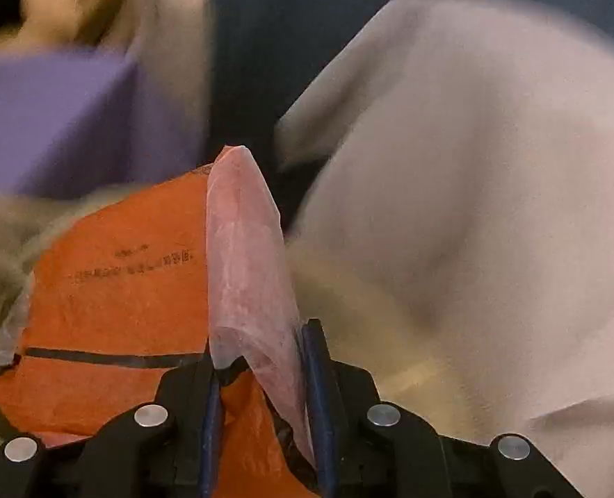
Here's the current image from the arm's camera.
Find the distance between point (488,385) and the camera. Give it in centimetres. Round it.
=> 13 centimetres.
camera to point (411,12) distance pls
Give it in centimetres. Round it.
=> 25 centimetres.
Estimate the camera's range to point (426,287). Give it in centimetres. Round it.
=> 16 centimetres.
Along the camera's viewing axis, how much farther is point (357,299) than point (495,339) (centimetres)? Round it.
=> 5 centimetres.
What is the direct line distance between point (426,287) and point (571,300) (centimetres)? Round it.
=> 6 centimetres.
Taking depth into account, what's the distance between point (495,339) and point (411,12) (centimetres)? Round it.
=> 22 centimetres.
